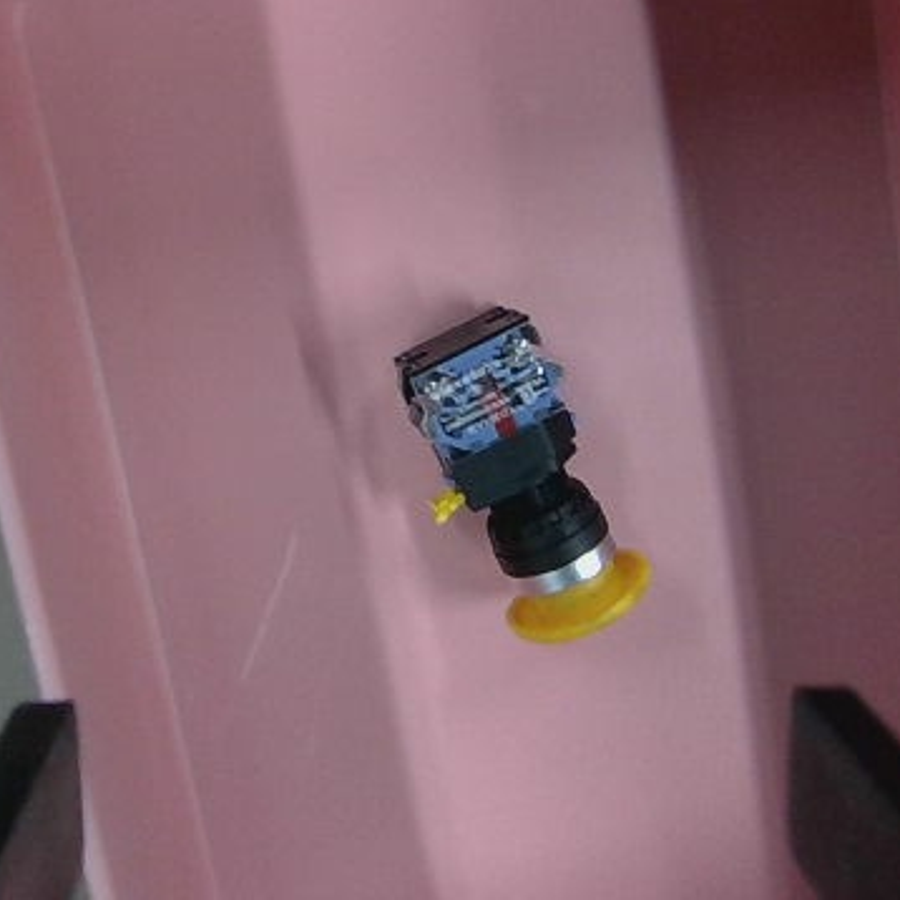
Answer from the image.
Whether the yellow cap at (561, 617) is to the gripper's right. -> Yes
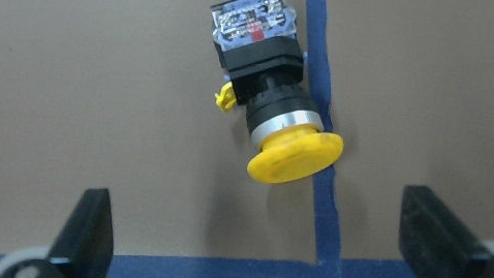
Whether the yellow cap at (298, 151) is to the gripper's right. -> Yes
